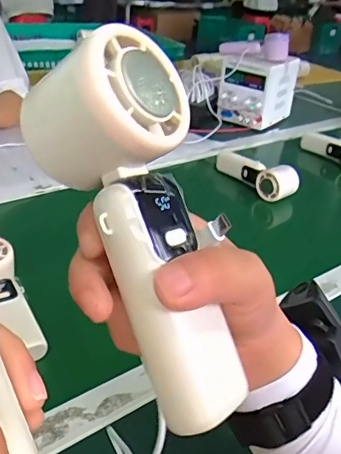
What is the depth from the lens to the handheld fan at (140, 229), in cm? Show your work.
Edge pixels: (73, 48), (246, 397)
Physical size across the line of sight ≈ 16.7 cm
Size in pixels = √((246 − 73)² + (397 − 48)²) = 390 px
Focal length ≈ 470 px
Depth = focal length × physical size / size in pixels = 470 × 16.7 / 390 = 20.1 cm
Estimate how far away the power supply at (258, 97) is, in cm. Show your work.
Edge pixels: (218, 92), (294, 92)
Physical size across the line of sight ≈ 19.8 cm
Size in pixels = 294 − 218 = 76 px
Depth = focal length × physical size / size in pixels = 470 × 19.8 / 76 = 122.4 cm
